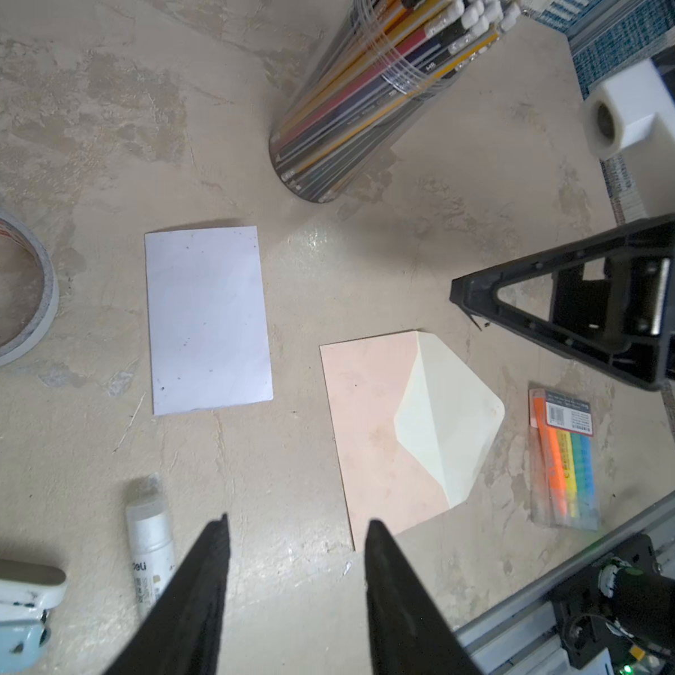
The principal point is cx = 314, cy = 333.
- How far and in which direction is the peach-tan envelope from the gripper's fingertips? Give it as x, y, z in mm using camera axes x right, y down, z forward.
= (71, 33, 243)
